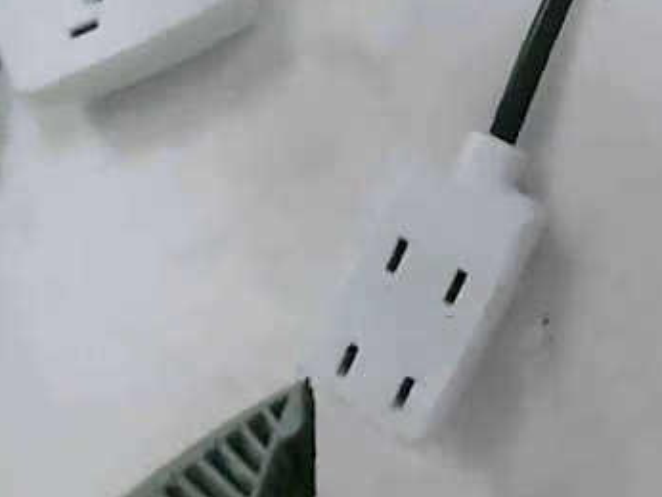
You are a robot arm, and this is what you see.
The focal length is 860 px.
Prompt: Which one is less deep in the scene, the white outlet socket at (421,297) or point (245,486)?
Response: Point (245,486), by the look of it.

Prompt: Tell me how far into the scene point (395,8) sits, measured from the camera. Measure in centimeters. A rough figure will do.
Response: About 17 cm from the camera.

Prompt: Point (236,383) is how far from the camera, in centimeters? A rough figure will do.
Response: Somewhere near 20 cm.

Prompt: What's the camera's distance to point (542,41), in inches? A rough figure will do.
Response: It's 6 in away.

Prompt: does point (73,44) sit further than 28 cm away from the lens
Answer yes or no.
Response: No.

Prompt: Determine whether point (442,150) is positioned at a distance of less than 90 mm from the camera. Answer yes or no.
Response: No.

